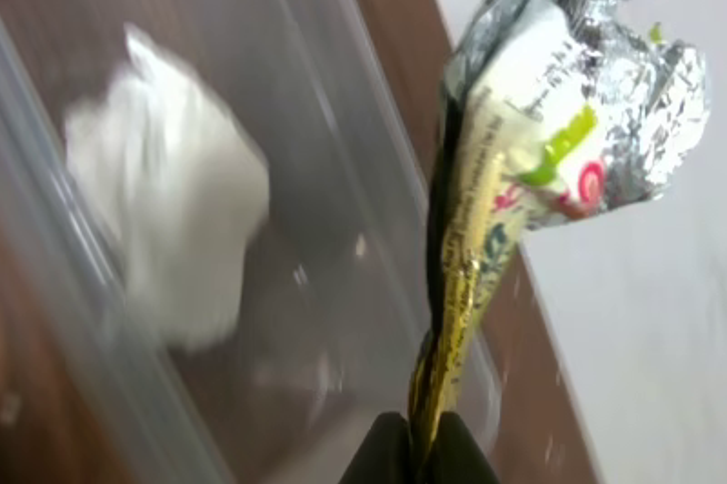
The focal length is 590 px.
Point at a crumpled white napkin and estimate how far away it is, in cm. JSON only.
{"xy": [169, 186], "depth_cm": 24.6}
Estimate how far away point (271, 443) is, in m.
0.288
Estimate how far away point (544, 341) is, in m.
0.488
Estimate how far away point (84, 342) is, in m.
0.232
